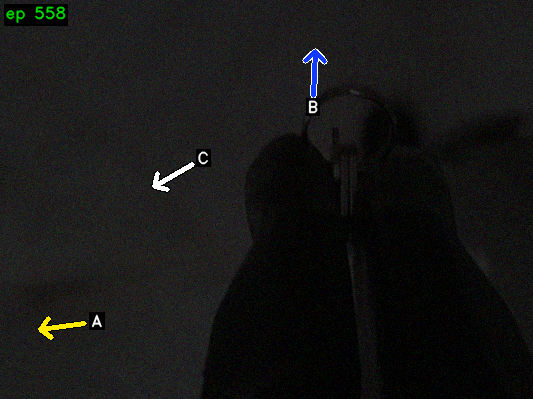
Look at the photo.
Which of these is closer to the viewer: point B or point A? point B
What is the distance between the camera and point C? 69 centimetres
